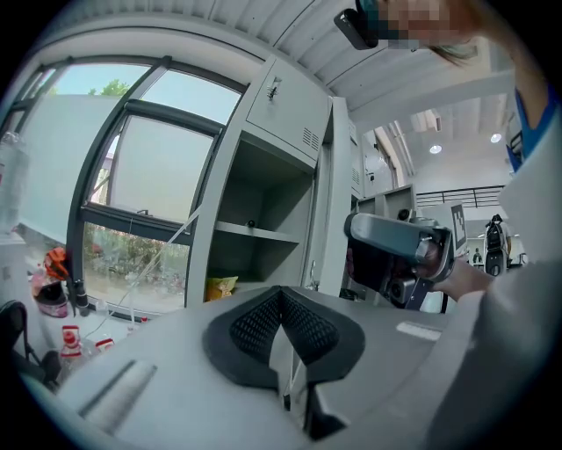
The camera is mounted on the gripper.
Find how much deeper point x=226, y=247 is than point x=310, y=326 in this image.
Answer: 56cm
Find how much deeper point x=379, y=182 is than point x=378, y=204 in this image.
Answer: 31cm
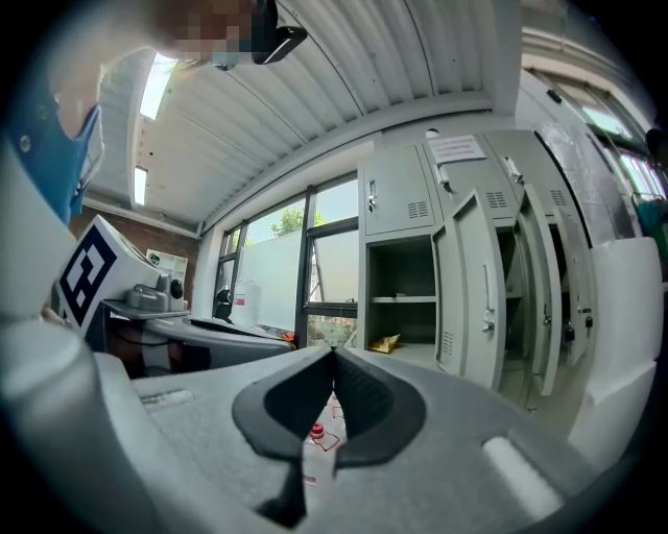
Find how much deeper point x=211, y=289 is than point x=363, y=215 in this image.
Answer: 230cm
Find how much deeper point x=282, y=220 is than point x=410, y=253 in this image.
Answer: 151cm
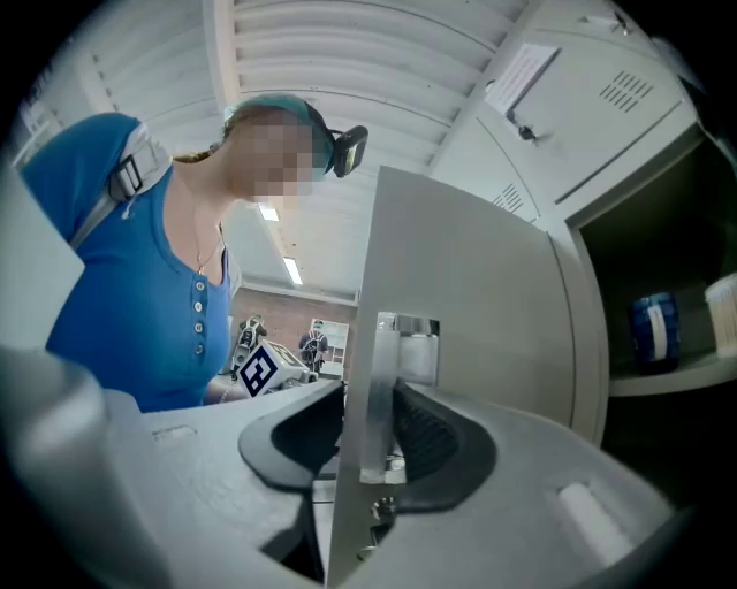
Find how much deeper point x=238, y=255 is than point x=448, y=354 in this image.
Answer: 339cm
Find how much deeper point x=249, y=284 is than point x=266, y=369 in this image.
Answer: 418cm
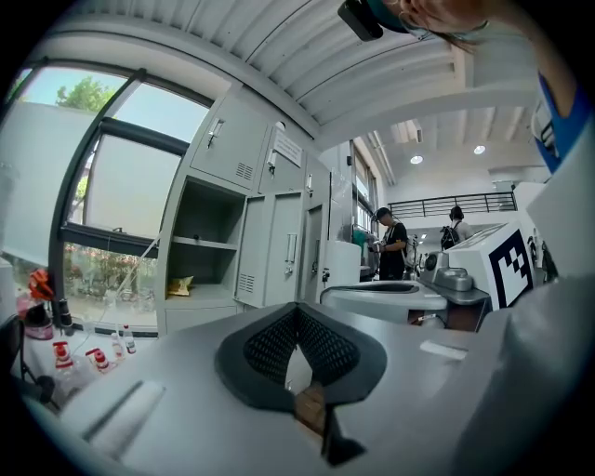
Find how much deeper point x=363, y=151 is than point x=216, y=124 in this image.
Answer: 374cm
